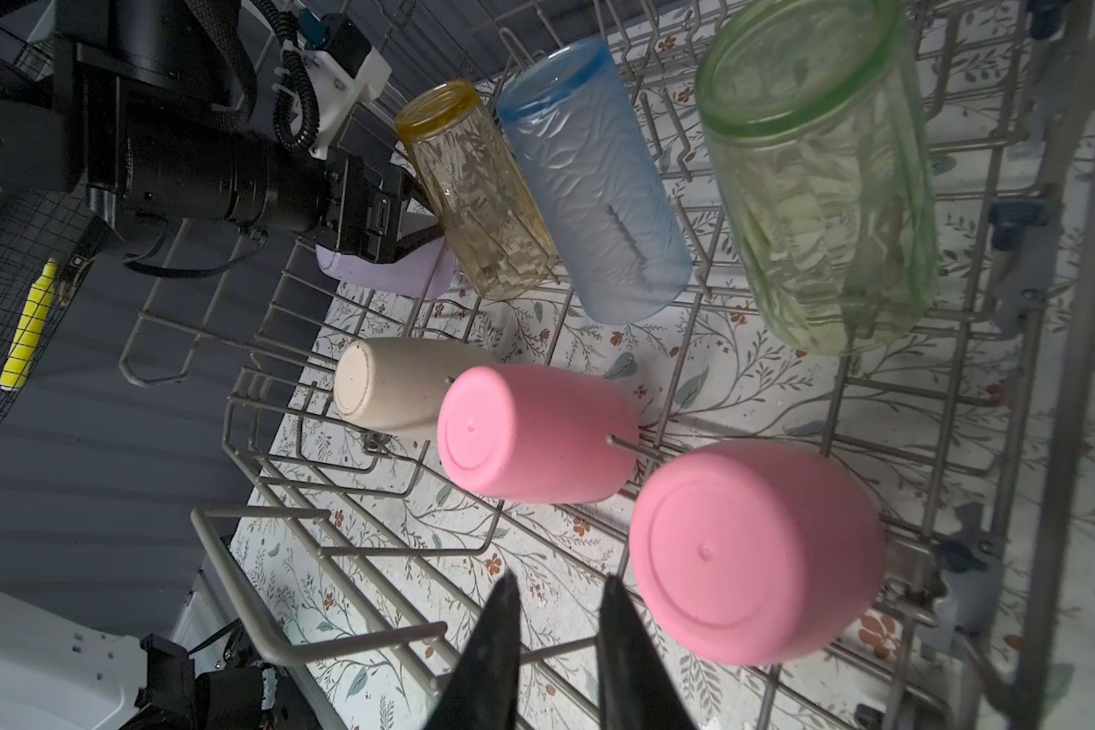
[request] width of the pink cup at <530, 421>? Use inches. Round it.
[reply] 3
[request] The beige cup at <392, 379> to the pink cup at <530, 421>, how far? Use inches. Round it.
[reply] 5
